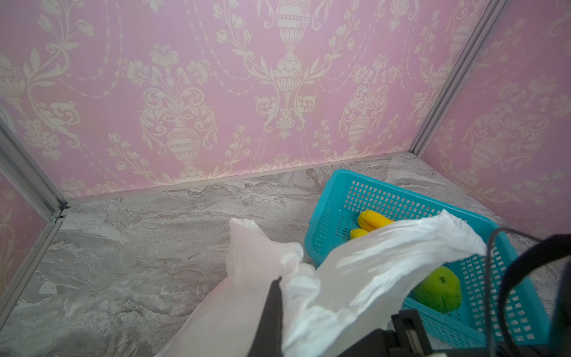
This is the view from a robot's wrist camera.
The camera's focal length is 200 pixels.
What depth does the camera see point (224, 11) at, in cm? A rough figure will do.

41

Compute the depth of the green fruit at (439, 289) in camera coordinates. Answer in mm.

362

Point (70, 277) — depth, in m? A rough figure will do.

0.37

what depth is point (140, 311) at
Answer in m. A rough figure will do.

0.34

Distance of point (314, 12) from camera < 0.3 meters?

nope

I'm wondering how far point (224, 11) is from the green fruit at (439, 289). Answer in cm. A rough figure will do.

65

